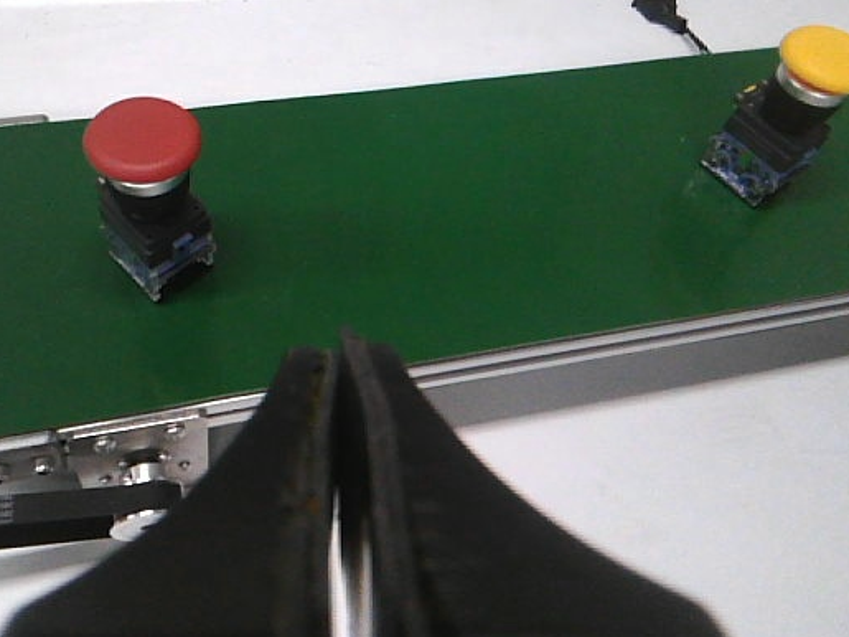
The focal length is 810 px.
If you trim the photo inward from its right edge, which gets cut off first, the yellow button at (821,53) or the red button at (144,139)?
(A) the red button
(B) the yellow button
(B) the yellow button
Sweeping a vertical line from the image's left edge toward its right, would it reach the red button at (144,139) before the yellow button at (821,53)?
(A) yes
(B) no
(A) yes
